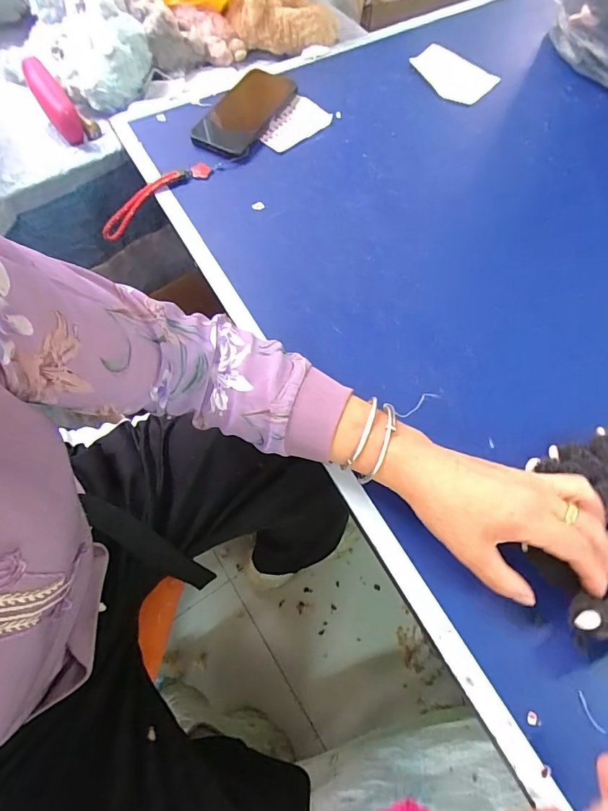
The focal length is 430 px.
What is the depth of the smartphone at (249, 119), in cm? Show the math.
Edge pixels: (280, 74), (210, 151)
Real span across the view ≈ 13.9 cm
Span in pixels = √((280 − 210)² + (151 − 74)²) = 104 px
Depth = focal length × real span ÷ span in pixels = 430 × 13.9 ÷ 104 = 57.5 cm
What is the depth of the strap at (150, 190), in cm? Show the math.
Edge pixels: (101, 233), (203, 163)
Real span across the view ≈ 15.1 cm
Span in pixels = √((203 − 101)² + (233 − 163)²) = 124 px
Depth = focal length × real span ÷ span in pixels = 430 × 15.1 ÷ 124 = 52.4 cm
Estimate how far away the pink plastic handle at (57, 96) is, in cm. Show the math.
Edge pixels: (26, 57), (82, 144)
Real span across the view ≈ 13.9 cm
Span in pixels = √((82 − 26)² + (144 − 57)²) = 103 px
Depth = focal length × real span ÷ span in pixels = 430 × 13.9 ÷ 103 = 58.0 cm
